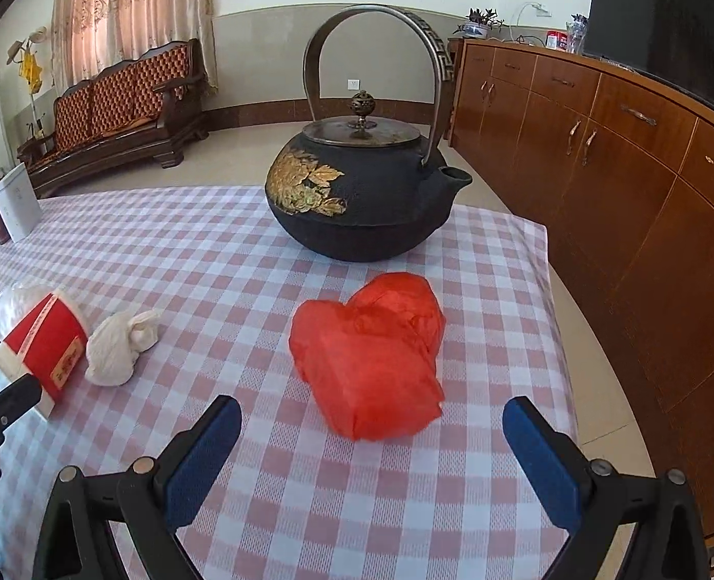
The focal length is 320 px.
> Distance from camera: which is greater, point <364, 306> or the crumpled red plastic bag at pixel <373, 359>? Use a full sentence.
Seen from the camera, of point <364, 306> and the crumpled red plastic bag at pixel <373, 359> the further one is point <364, 306>.
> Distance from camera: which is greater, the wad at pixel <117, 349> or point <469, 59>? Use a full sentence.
Seen from the camera, of the wad at pixel <117, 349> and point <469, 59> the further one is point <469, 59>.
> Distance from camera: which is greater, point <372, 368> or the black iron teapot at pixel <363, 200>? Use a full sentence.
Seen from the camera, of point <372, 368> and the black iron teapot at pixel <363, 200> the further one is the black iron teapot at pixel <363, 200>.
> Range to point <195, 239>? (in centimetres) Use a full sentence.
The depth of point <195, 239> is 27.2 centimetres.
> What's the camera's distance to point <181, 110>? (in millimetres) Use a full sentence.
From the viewpoint of this photo, point <181, 110> is 1597 millimetres away.
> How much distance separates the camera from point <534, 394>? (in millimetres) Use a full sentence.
Looking through the camera, point <534, 394> is about 159 millimetres away.
